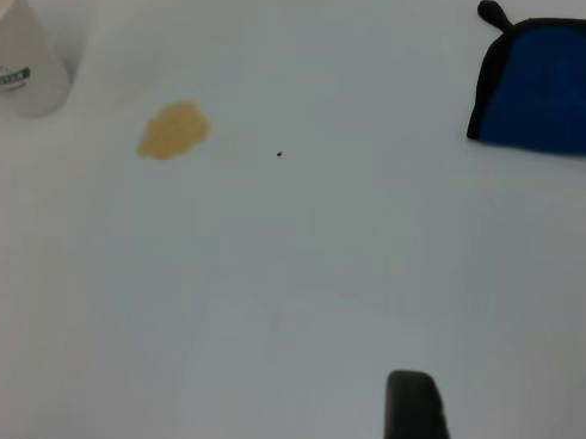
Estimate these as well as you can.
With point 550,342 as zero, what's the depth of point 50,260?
about 0.092 metres
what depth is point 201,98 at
about 0.611 metres
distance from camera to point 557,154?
about 0.530 metres
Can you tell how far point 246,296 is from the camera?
about 0.521 metres
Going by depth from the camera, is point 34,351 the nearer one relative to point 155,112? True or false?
true
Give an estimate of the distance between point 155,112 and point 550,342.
about 0.358 metres
